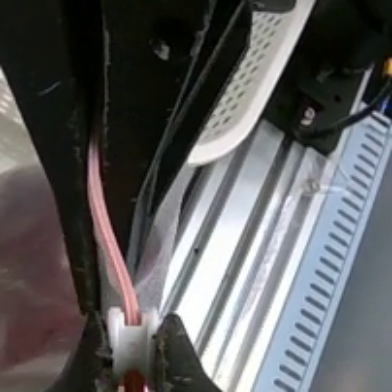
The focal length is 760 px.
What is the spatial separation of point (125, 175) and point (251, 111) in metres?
0.312

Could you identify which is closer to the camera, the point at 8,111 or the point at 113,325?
the point at 113,325

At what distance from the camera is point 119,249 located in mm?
163

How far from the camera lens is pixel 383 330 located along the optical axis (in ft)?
1.851

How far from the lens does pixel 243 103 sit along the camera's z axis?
47.4cm

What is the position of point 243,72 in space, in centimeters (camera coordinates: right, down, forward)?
(3.1, -8.2, 51.7)

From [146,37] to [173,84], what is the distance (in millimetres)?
11

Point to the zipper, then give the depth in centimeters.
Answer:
(106, 223), 16.1 centimeters

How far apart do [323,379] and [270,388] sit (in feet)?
0.145

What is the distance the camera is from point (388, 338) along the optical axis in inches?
22.22

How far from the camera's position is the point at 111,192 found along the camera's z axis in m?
0.159

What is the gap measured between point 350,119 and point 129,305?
18.89 inches

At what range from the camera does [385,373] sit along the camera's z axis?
552 millimetres

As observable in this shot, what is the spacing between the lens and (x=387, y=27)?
550 mm

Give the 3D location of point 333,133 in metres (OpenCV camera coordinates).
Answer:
(0.103, -0.047, 0.590)

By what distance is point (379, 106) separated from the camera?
629 millimetres
